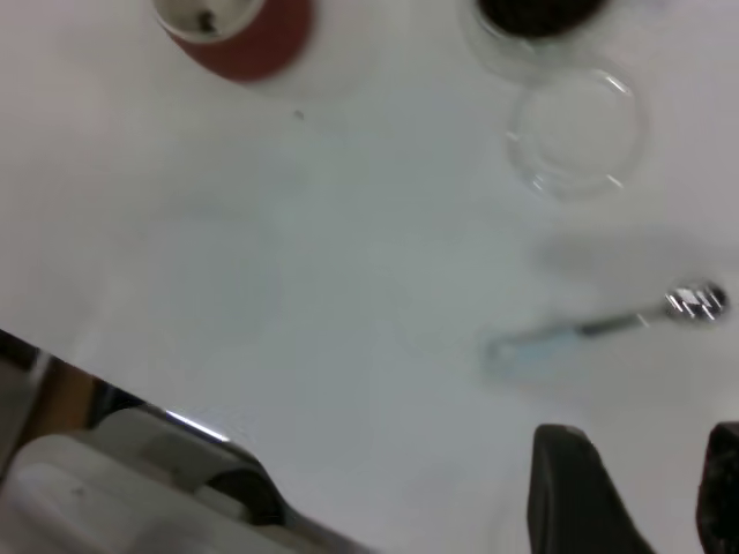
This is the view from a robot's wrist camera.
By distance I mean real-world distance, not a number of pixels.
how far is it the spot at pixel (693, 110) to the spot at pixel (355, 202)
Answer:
approximately 0.225 meters
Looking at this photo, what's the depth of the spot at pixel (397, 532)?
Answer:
approximately 0.500 meters
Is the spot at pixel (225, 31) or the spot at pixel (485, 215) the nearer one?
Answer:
the spot at pixel (225, 31)
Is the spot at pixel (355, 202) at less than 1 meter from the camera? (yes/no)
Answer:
yes
